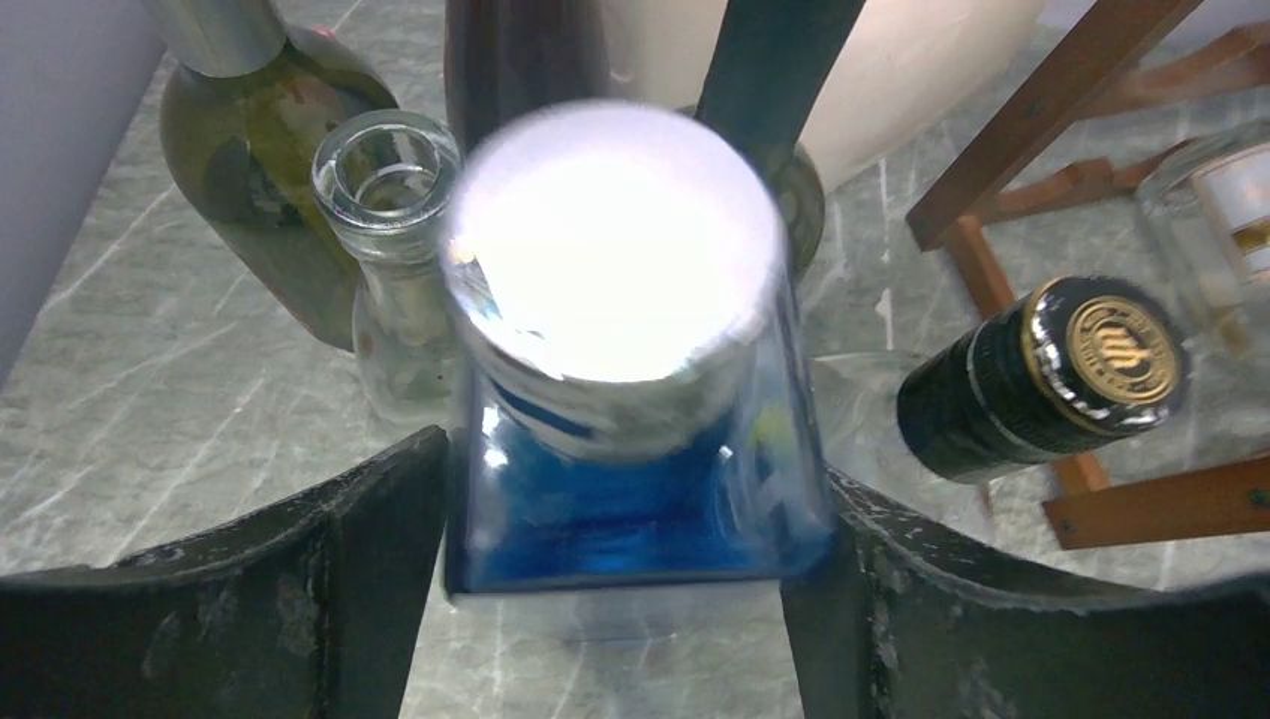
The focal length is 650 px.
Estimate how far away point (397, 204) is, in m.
0.130
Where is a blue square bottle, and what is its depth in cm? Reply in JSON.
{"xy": [629, 495], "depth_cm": 11.8}
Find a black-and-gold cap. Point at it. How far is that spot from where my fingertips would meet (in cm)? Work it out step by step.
Where the fingertips would meet: at (606, 439), depth ≈ 14.9 cm
Black-and-gold cap: at (1056, 375), depth ≈ 10.2 cm
Ahead = object depth - fingertip depth = 10.2 - 14.9 = -4.7 cm
Right of the fingertips ≈ 7.3 cm
Down from the fingertips ≈ -1.6 cm
Distance = √(ahead² + right² + down²) = √((-4.7)² + 7.3² + (-1.6)²) = 8.8 cm
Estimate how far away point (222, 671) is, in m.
0.066
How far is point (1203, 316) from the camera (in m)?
0.445
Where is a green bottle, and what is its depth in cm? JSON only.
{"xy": [262, 165], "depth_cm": 18.8}
